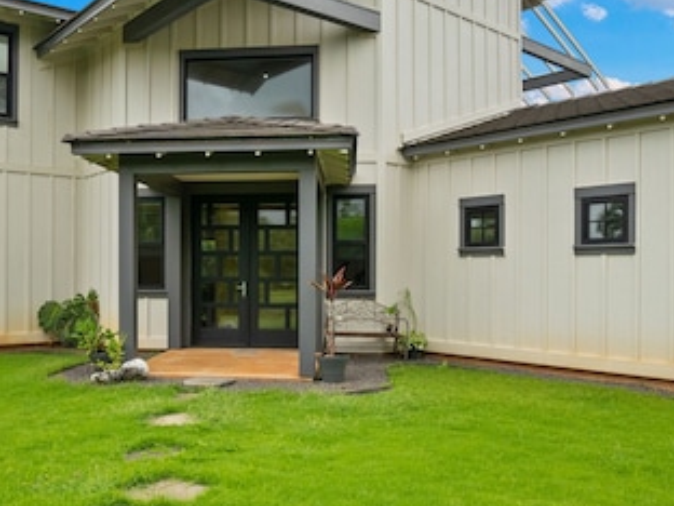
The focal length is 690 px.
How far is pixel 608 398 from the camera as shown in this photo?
25.1 feet

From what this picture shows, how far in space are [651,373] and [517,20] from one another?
8.59 meters

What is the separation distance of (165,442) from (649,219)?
6592 millimetres

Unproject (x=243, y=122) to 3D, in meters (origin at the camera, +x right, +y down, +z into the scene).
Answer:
(-1.32, -1.78, 9.79)

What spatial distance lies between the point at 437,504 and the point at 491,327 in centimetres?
679

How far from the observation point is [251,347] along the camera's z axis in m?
11.5

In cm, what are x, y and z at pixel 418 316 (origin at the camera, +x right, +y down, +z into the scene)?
(131, 108, 1150)

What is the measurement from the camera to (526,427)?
6.13m

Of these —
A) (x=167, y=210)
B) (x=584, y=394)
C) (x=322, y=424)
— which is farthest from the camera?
(x=167, y=210)

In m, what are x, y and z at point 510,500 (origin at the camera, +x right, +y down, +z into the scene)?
(1.03, 1.48, 4.07)

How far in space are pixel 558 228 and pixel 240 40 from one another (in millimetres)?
5970

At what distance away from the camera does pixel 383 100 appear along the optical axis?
1163cm

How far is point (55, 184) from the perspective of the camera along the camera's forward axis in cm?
1275

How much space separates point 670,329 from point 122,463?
6834 millimetres

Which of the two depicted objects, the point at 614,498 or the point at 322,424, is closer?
the point at 614,498

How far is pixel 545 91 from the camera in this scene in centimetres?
1812

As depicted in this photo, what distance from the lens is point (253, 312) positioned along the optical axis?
11.6 metres

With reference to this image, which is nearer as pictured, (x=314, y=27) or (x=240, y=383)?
(x=240, y=383)

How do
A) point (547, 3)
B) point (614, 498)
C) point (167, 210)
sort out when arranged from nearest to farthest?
point (614, 498)
point (167, 210)
point (547, 3)

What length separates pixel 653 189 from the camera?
29.4ft

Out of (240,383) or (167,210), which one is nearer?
(240,383)

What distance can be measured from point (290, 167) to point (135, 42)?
194 inches

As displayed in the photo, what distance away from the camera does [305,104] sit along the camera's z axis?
11732 millimetres
